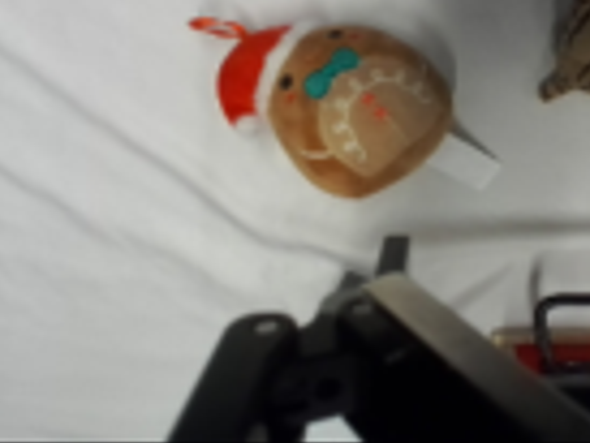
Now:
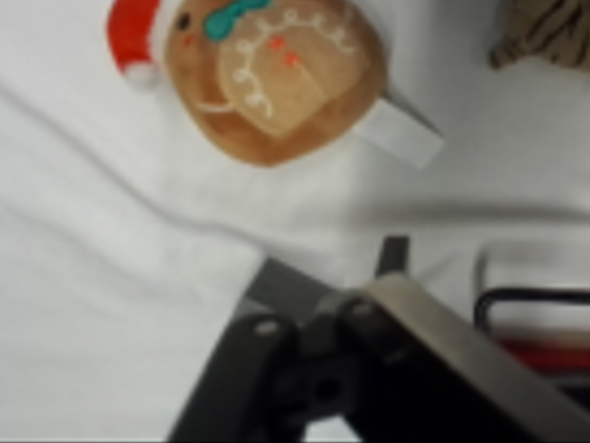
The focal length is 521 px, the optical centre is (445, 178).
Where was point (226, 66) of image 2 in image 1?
[325, 120]
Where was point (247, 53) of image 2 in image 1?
[344, 109]
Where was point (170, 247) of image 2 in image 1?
[262, 265]
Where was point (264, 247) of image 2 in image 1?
[344, 263]
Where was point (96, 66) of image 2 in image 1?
[203, 116]
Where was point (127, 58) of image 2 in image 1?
[236, 112]
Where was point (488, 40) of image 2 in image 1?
[539, 75]
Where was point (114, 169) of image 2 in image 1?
[215, 201]
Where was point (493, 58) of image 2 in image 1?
[543, 90]
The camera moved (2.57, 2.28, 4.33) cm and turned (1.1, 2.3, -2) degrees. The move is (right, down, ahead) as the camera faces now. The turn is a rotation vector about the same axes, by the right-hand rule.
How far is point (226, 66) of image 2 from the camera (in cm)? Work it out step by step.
Same point in image 1: (325, 120)
Lens distortion: small
Without the rotation = (325, 120) rotated by (-1.1, -2.3, 2) degrees = (305, 125)
Disparity in x = 305 - 226 = 79 px
Pixels from centre = 305 - 445 = -140 px
Depth = (focal length * move right - pixels from centre * move ahead) / disparity = (521 * 2.57 - (-140) * 4.33) / 79 = (1338.97 - (-606.2)) / 79 = 1945.17 / 79 = 24.6 cm
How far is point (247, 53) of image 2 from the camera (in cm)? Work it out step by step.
Same point in image 1: (344, 109)
Lens distortion: small
Without the rotation = (344, 109) rotated by (-1.1, -2.3, 2) degrees = (325, 115)
Disparity in x = 325 - 247 = 78 px
Pixels from centre = 325 - 445 = -120 px
Depth = (focal length * move right - pixels from centre * move ahead) / disparity = (521 * 2.57 - (-120) * 4.33) / 78 = (1338.97 - (-519.6)) / 78 = 1858.57 / 78 = 23.8 cm
